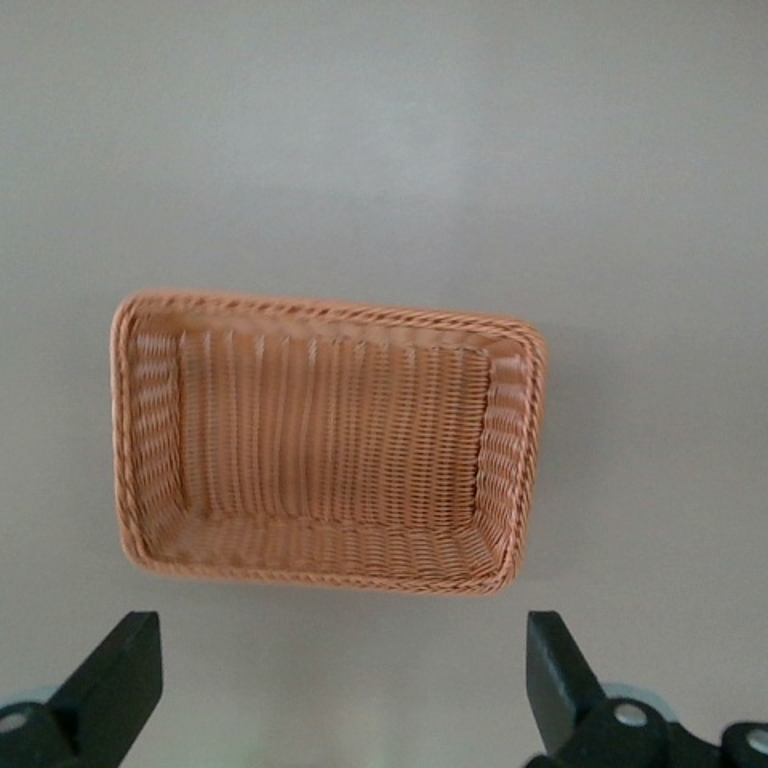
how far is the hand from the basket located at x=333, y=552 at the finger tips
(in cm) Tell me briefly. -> The separation between the fingertips and the basket located at x=333, y=552 measures 39.4 centimeters.
